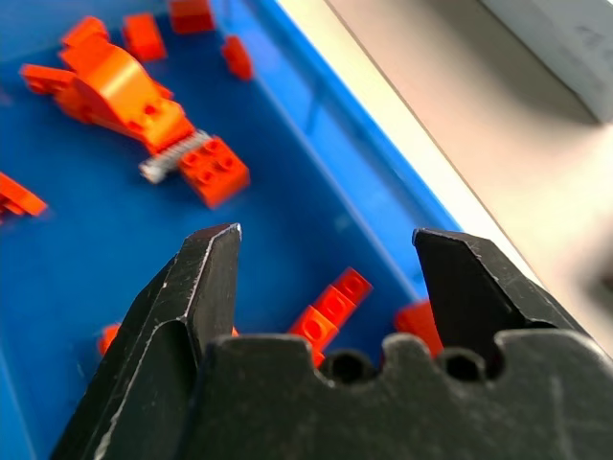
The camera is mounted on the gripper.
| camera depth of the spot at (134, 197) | 22 centimeters. |
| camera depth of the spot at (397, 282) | 21 centimeters. |
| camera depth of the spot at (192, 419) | 5 centimeters. |
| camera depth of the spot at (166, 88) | 24 centimeters. |
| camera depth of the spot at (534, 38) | 27 centimeters. |
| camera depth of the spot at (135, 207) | 22 centimeters. |
